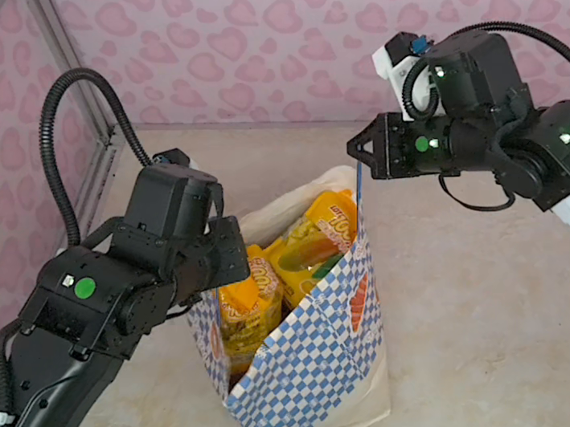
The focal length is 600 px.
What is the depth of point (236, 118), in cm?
124.7
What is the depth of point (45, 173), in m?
0.465
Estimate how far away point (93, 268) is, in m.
0.441
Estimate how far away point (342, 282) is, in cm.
71.1
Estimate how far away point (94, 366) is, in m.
0.419
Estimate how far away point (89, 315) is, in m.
0.423
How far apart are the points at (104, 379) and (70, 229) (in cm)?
12.7
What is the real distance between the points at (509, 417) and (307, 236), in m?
0.395
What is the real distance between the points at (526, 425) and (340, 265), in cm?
39.2
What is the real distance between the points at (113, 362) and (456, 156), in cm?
33.0
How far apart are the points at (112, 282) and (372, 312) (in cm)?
41.4
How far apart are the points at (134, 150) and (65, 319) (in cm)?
19.4
